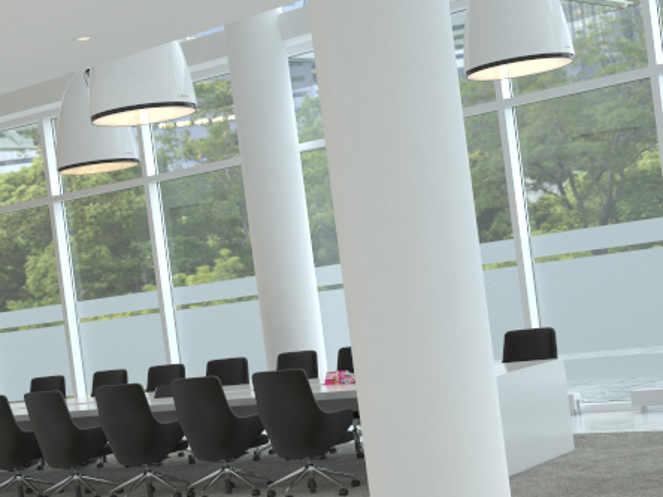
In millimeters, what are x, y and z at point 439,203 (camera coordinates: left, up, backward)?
(-485, 200, -6110)

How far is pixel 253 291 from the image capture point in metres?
15.6

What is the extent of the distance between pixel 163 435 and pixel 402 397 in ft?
15.3

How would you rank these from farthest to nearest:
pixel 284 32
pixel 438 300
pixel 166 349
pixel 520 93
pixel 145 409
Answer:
1. pixel 166 349
2. pixel 284 32
3. pixel 520 93
4. pixel 145 409
5. pixel 438 300

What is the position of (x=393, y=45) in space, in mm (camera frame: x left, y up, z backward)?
(-273, 914, -6102)

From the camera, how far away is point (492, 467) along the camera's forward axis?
20.1 feet

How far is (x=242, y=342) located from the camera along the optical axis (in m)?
15.7

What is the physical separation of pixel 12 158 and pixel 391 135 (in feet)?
40.3

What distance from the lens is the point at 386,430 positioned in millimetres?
6121

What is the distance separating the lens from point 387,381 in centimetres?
611

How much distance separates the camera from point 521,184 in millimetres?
13744

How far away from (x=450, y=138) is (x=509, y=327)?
790cm

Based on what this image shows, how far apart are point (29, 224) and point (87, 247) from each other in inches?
40.7

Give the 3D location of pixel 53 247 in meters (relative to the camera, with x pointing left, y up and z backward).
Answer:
(3.67, 0.03, -17.22)

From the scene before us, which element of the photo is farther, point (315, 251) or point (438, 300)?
point (315, 251)

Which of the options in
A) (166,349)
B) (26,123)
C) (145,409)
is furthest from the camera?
(26,123)

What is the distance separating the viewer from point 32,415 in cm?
1087

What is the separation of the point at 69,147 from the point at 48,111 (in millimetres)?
3756

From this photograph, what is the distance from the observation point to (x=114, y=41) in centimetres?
776

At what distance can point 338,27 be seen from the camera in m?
6.18

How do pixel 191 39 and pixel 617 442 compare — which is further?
pixel 191 39

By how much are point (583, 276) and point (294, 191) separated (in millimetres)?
3197

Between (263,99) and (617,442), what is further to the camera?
(263,99)
